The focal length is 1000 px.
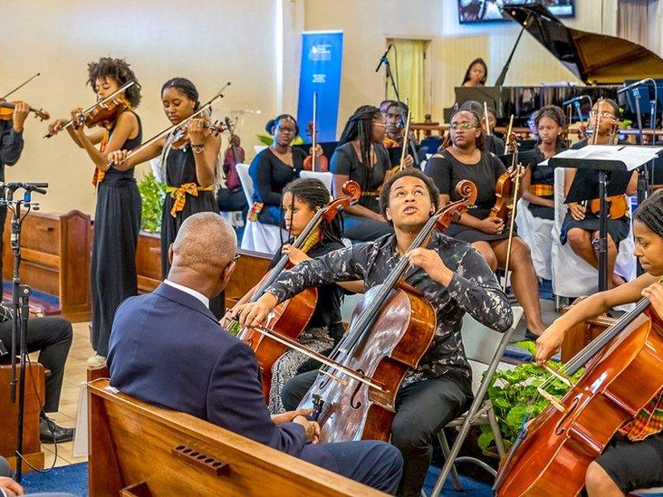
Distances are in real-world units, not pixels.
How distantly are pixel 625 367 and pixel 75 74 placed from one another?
30.5 ft

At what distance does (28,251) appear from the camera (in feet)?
26.0

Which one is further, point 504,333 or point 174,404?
point 504,333

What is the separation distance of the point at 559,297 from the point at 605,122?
3.85ft

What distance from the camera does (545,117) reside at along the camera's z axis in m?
6.98

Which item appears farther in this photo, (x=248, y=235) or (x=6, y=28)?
(x=6, y=28)

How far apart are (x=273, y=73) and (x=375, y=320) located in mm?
9965

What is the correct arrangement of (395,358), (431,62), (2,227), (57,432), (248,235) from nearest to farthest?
(395,358)
(57,432)
(2,227)
(248,235)
(431,62)

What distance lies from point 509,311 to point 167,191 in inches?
108

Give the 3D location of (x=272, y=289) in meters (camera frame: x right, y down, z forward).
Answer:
(-0.23, 0.16, 3.83)

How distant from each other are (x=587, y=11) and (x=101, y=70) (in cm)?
1010

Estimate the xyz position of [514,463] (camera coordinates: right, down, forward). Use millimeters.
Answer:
(539, 631, 2949)

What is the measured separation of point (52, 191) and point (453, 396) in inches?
329

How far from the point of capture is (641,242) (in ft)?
10.0

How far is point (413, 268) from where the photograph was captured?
3704 mm

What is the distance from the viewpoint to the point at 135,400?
263 cm

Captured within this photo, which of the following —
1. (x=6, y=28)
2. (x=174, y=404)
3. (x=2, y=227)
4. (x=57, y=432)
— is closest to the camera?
(x=174, y=404)

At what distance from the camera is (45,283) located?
7886 mm

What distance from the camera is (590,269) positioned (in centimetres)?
635

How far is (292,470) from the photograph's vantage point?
214 cm

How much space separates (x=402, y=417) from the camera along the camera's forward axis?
336cm

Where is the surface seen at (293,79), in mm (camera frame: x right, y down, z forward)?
(-504, -2220, 13179)

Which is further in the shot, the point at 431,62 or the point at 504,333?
the point at 431,62
